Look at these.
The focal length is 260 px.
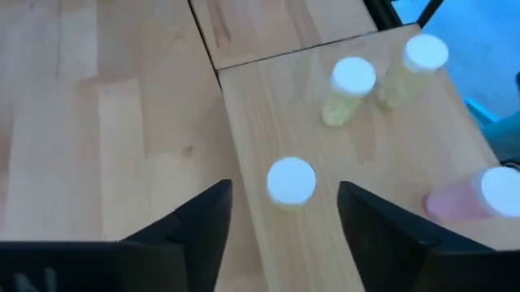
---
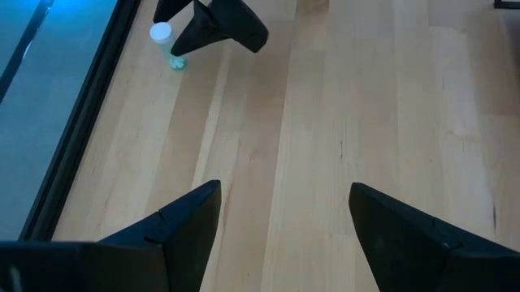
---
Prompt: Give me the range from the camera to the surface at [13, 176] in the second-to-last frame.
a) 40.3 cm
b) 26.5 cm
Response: b) 26.5 cm

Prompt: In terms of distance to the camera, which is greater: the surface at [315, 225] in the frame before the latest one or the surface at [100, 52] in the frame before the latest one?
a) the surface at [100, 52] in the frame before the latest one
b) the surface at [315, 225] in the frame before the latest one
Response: a) the surface at [100, 52] in the frame before the latest one

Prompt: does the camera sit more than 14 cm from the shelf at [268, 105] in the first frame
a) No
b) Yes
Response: b) Yes

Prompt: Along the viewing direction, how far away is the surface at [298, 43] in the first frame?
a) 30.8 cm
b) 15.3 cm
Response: a) 30.8 cm

